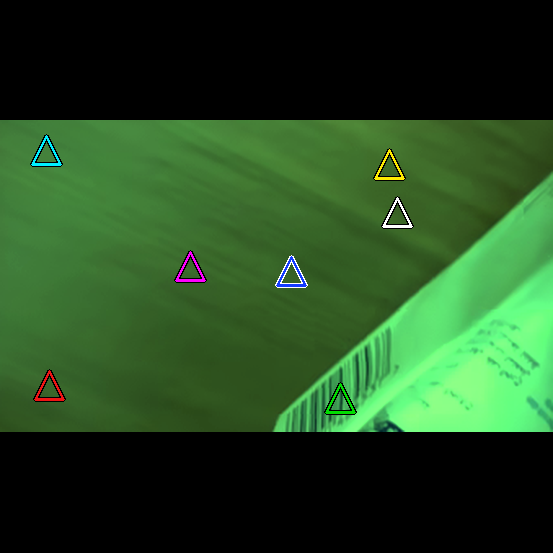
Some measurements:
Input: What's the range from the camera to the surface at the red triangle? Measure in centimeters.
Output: approx. 12.0 centimetres
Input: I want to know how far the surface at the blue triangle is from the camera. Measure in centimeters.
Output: approx. 10.0 centimetres
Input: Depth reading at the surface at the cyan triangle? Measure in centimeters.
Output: approx. 10.3 centimetres
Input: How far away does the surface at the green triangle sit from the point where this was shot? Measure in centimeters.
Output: approx. 9.9 centimetres
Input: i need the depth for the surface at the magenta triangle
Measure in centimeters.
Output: approx. 10.4 centimetres
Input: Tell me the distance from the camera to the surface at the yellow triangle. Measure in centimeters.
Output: approx. 9.0 centimetres
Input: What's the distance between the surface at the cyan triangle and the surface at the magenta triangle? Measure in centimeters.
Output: approx. 3.2 centimetres
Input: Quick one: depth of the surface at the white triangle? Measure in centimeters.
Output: approx. 9.2 centimetres
